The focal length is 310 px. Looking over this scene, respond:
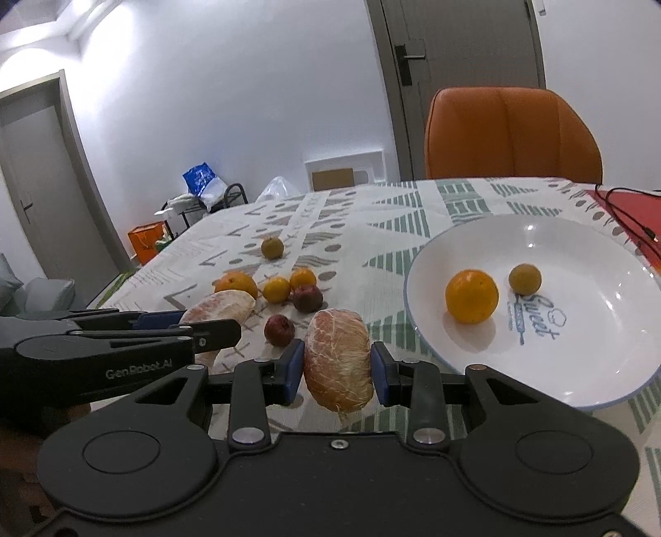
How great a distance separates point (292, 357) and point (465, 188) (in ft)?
1.33

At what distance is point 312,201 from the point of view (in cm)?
50.2

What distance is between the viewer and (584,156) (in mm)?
523

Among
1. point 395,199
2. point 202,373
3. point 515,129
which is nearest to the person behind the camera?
point 202,373

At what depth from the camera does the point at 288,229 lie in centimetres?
42.0

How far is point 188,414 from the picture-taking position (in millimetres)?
61

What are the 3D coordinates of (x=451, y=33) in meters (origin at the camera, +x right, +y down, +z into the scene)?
(0.560, -1.199, 1.126)

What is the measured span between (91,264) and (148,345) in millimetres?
2757

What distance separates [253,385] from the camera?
3.06 inches

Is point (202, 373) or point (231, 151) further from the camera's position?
point (231, 151)

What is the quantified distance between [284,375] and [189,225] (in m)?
2.29

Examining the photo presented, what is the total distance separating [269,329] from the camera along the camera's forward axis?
22.7 centimetres

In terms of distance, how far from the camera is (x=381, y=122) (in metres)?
1.50

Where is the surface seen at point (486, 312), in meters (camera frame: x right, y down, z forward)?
(0.098, 0.027, 0.189)

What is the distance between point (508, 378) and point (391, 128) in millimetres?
1646

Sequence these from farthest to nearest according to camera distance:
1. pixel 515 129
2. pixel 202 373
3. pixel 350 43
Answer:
pixel 350 43 > pixel 515 129 > pixel 202 373

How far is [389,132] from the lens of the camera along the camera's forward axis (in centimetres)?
151.7

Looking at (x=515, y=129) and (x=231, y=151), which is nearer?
(x=515, y=129)

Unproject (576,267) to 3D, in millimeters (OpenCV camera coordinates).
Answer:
(205, -4, 209)

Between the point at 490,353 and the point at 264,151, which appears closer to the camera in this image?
the point at 490,353

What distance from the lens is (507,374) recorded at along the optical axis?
162 millimetres

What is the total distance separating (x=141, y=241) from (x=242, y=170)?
3.736ft

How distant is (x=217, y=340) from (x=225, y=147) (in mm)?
1894
